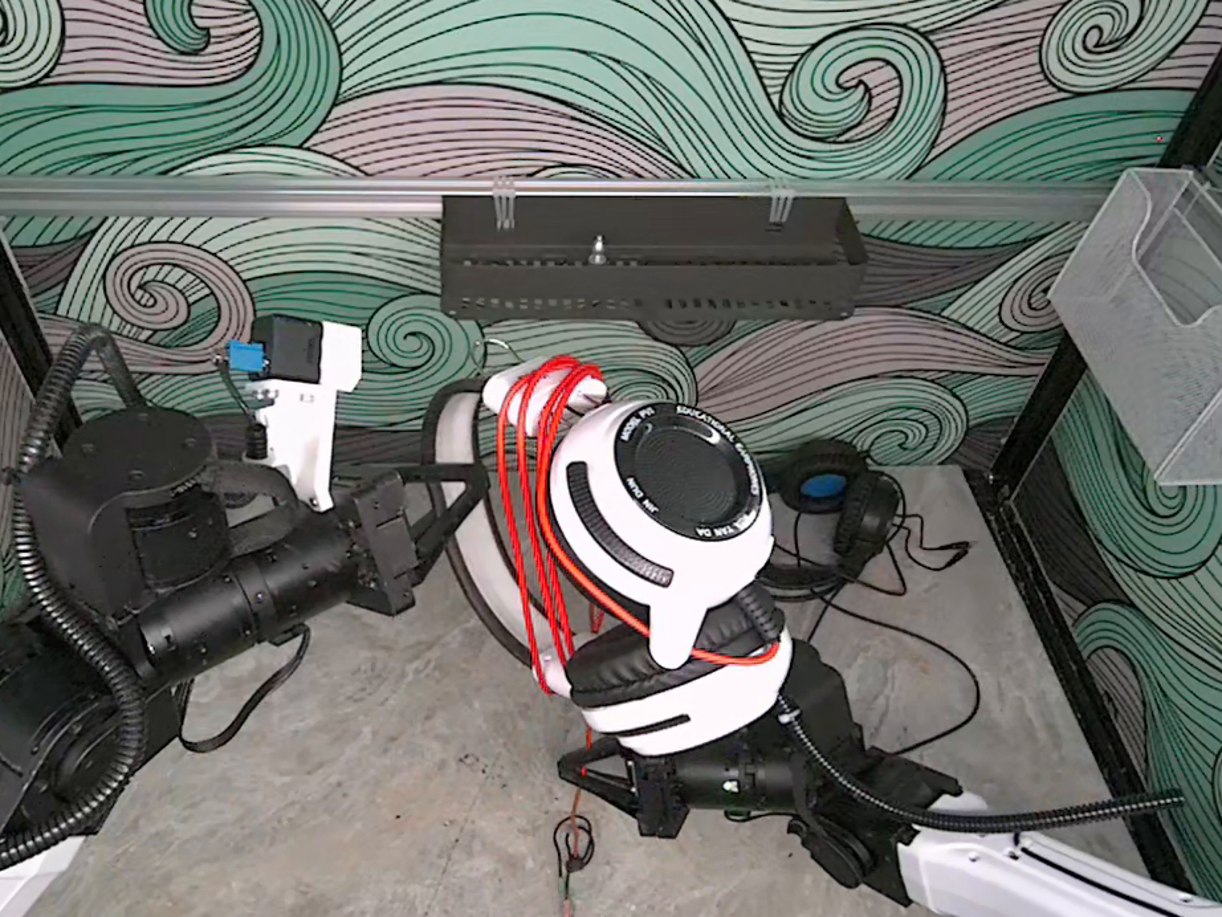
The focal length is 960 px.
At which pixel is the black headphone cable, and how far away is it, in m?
(961, 547), 1.173 m
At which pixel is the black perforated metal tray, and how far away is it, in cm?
(746, 259), 99.2 cm
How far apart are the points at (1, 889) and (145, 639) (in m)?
0.110
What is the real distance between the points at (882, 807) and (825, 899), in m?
0.350
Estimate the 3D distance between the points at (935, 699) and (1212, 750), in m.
0.248
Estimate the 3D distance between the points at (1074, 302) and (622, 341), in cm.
48.3
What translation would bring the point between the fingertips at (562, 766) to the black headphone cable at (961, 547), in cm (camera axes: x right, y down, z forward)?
51.0, -17.7, 40.9
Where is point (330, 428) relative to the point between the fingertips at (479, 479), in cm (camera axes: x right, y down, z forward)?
-6.9, -1.8, -7.6
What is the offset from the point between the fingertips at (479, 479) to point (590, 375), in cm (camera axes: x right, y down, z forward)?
5.3, -3.9, -9.8
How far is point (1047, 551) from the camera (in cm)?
121.6
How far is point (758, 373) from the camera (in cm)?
118.4
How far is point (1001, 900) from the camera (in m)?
0.535
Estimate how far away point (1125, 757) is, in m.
1.048
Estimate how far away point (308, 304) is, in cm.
108.8
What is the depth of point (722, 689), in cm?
38.8
